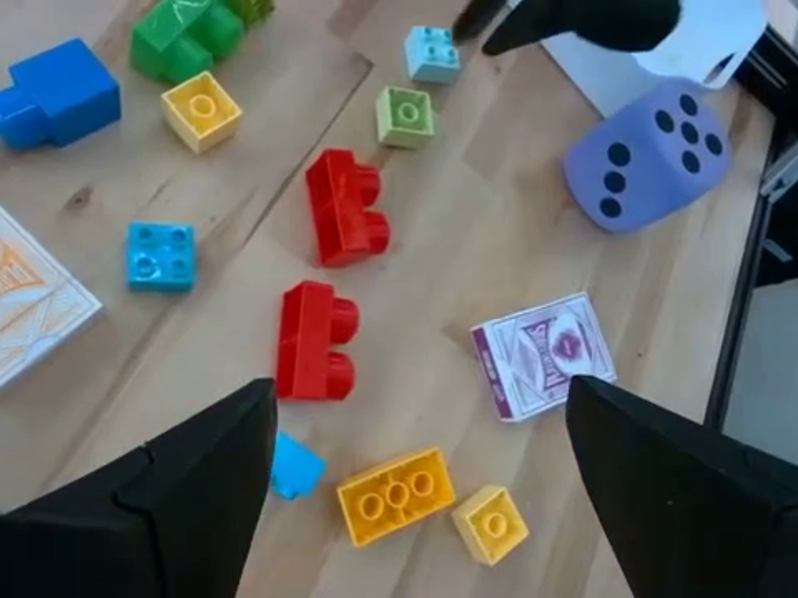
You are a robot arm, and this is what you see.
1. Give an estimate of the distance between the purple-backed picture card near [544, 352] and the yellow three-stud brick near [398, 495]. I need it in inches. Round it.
Straight line: 5 in.
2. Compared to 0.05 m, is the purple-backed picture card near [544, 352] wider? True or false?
True.
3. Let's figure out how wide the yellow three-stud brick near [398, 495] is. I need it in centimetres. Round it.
Approximately 4 cm.
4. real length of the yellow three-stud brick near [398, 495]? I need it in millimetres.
It's 64 mm long.
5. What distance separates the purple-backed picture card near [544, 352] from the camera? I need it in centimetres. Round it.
Close to 36 cm.
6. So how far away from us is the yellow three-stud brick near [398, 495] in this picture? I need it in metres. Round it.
Maybe 0.30 m.
